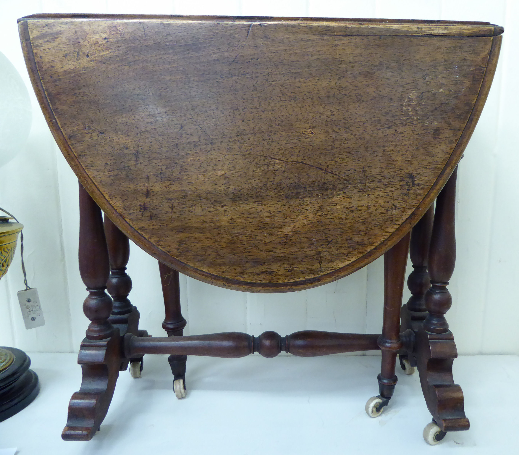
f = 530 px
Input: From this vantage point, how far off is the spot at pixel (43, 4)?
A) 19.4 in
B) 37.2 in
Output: B
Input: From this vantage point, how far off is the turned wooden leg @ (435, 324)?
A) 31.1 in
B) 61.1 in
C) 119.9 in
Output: A
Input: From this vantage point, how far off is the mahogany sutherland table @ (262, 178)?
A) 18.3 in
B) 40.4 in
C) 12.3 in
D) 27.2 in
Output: D
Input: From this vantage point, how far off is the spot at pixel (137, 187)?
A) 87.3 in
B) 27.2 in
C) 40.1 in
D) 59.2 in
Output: B
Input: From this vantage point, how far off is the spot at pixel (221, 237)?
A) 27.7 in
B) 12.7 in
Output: A
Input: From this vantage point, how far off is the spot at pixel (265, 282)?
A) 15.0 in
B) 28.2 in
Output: B
